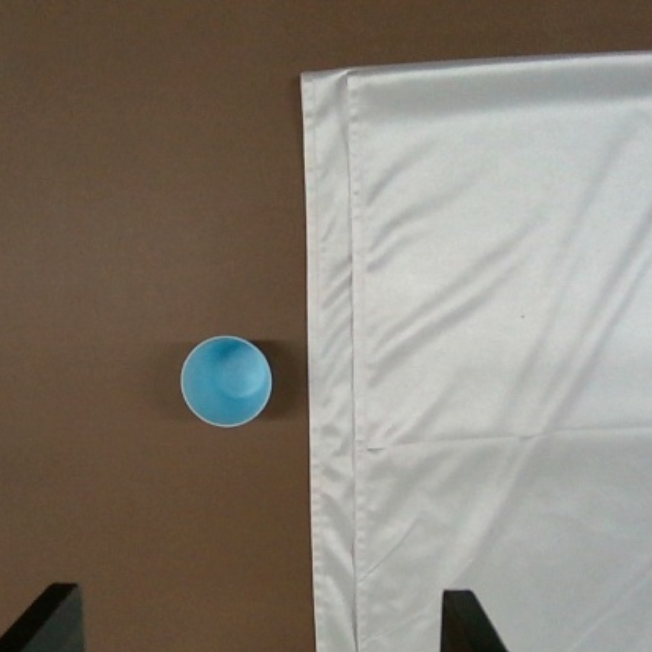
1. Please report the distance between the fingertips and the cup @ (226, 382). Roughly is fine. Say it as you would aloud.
seventeen inches
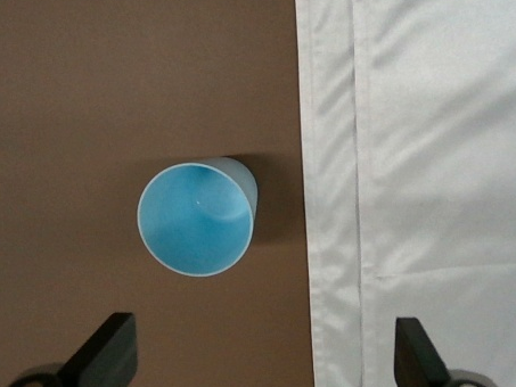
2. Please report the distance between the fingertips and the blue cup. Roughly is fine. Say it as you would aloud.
eight inches
